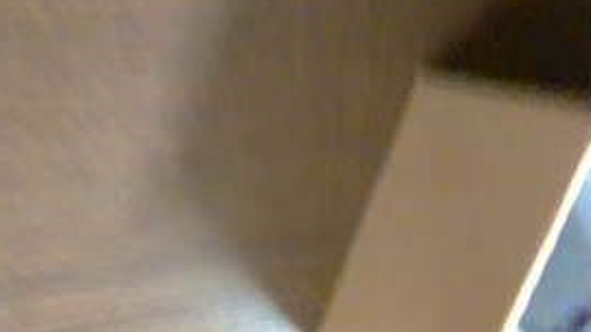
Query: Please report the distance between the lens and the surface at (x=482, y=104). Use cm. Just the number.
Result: 29.0
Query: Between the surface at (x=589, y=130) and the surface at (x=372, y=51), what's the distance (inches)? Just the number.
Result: 4.0
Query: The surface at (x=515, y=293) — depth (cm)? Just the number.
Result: 24.9
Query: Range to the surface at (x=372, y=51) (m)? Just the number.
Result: 0.317
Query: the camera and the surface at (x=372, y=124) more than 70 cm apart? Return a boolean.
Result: false
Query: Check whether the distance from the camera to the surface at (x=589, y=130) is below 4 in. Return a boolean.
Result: false
